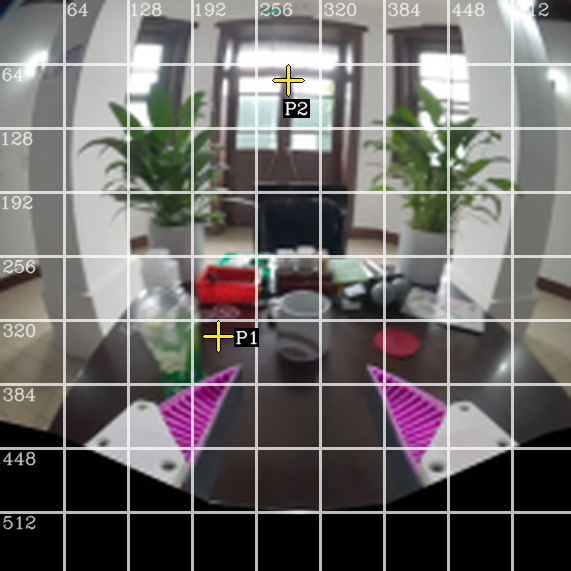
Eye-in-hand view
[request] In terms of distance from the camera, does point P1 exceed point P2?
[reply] nope
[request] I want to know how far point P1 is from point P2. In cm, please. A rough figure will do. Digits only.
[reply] 377
